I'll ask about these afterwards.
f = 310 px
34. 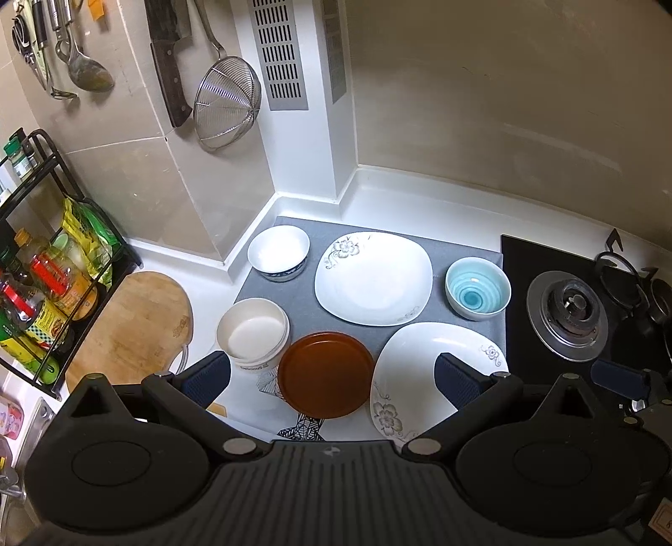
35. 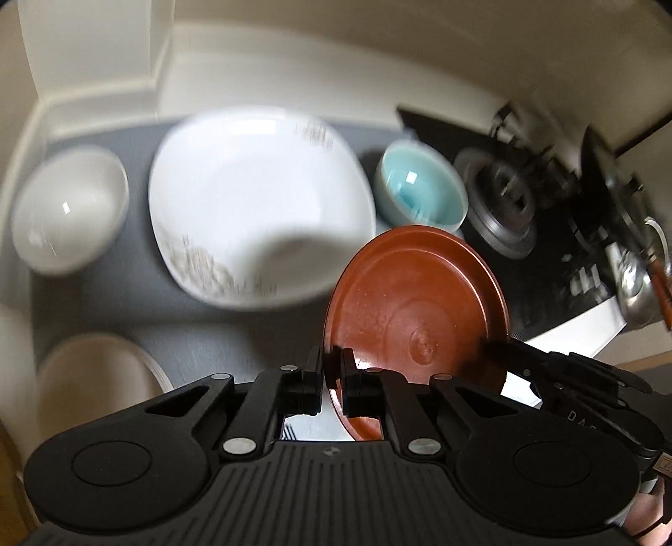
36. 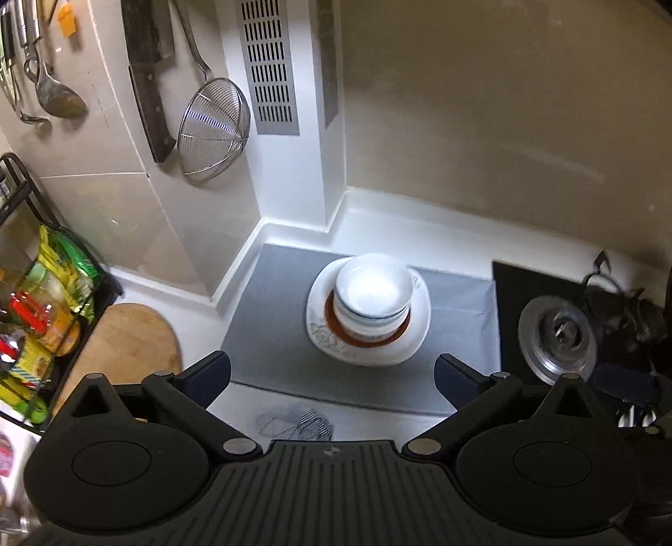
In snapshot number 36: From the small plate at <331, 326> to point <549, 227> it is 56.9 cm.
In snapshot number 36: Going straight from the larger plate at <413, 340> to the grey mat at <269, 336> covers 25.0 cm.
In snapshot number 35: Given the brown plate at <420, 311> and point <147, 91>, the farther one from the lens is point <147, 91>.
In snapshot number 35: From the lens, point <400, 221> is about 29.2 cm away.
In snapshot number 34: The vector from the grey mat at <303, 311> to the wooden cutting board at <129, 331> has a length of 36.5 cm.
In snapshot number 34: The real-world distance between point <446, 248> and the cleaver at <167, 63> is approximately 58.2 cm.
